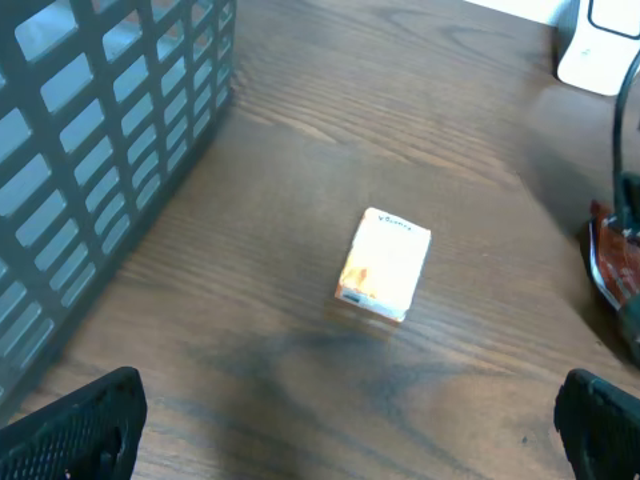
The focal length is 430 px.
Which way must you shift to be aligned with the small box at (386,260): left or right? Return JSON.
=> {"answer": "right"}
Give me the range from the camera to the small box. Give it in inches. Return JSON.
=> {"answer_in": 12.2}
